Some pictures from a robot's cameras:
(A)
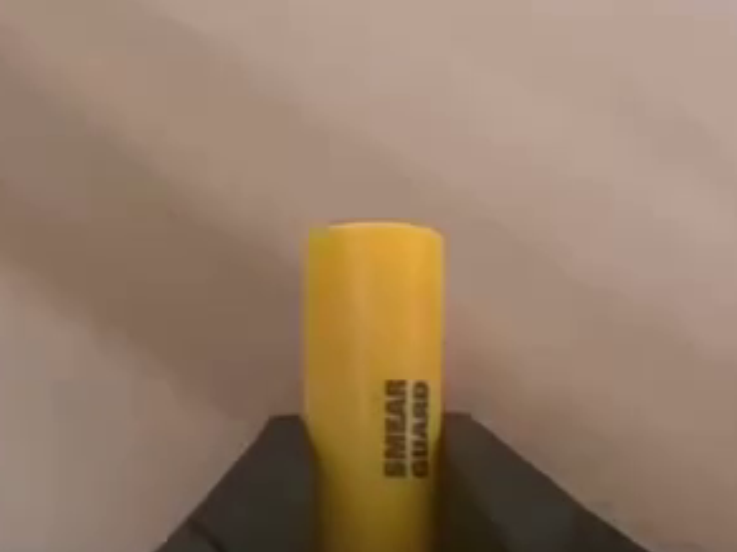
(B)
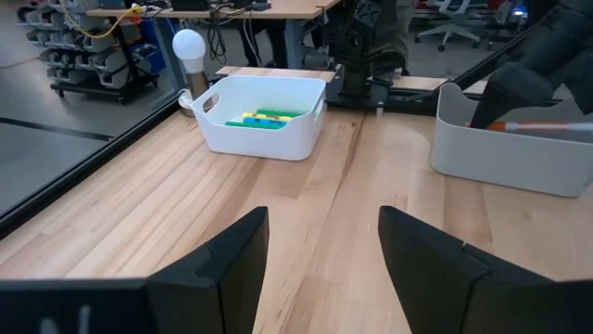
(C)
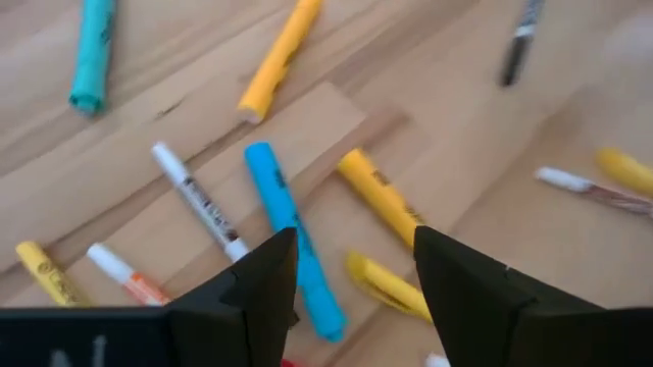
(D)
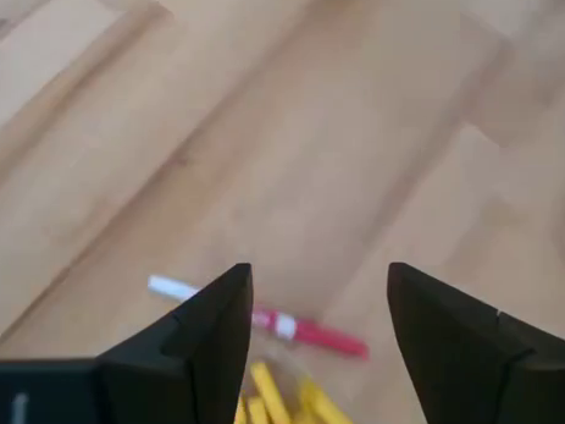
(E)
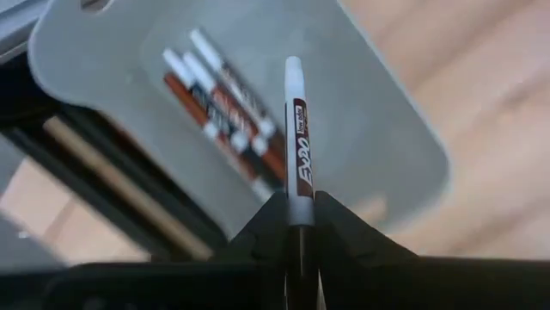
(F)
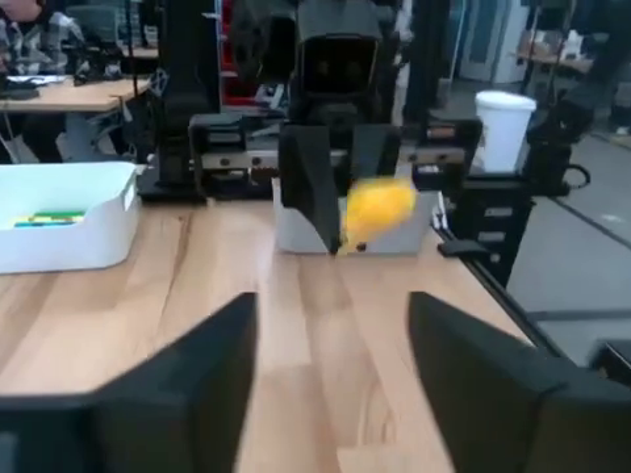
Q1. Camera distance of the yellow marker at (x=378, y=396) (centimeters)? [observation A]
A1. 9.2cm

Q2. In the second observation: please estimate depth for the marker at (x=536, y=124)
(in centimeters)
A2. 41.6cm

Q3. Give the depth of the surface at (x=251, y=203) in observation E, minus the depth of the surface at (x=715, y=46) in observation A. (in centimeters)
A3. 5.9cm

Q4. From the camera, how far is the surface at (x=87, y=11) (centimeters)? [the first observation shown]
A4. 14.5cm

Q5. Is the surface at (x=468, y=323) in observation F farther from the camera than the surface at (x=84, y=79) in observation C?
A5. No

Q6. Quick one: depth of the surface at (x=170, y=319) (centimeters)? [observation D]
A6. 7.3cm

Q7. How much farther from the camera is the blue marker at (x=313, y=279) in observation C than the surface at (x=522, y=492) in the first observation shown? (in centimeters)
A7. 10.1cm

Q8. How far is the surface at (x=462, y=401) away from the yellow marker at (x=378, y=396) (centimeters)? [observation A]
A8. 4.6cm

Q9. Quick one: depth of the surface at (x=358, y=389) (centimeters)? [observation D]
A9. 24.2cm

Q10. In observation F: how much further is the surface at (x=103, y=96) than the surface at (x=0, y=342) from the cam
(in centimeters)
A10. 143.5cm

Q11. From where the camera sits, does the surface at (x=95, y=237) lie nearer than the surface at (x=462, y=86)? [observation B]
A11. Yes

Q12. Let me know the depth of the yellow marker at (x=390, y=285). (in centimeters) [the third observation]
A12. 19.0cm

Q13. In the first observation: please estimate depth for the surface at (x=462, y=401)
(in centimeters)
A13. 13.5cm

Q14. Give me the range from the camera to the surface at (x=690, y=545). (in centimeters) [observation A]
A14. 13.5cm

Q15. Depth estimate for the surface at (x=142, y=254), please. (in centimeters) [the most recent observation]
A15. 49.8cm

